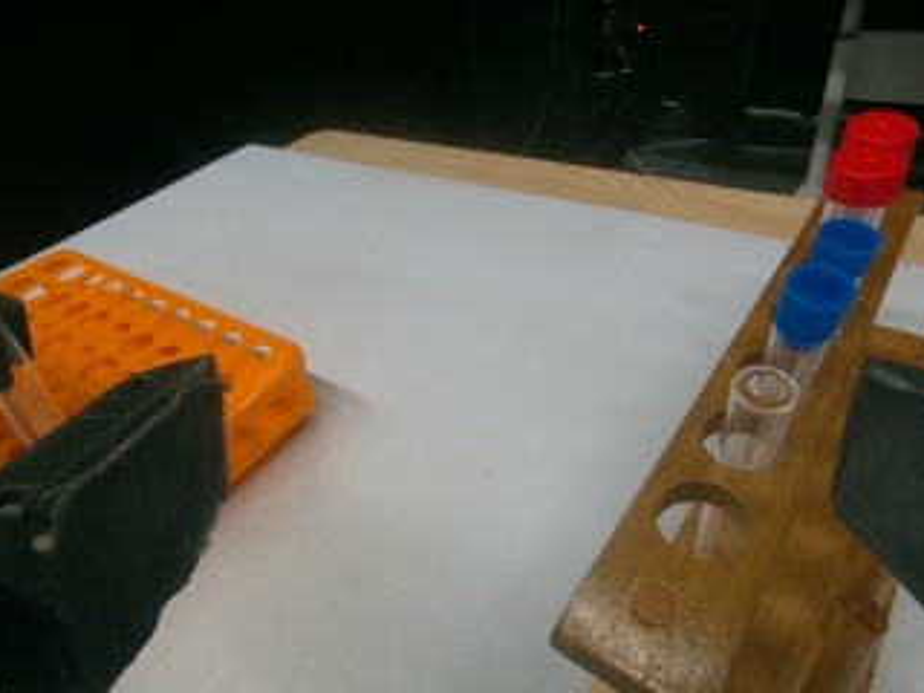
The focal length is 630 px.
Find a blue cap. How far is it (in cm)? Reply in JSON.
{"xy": [844, 246], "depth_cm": 18.1}
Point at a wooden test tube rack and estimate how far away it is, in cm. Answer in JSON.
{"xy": [737, 630], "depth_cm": 13.3}
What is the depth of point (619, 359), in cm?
32.9
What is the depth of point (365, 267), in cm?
43.9
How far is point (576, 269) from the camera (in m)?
0.400
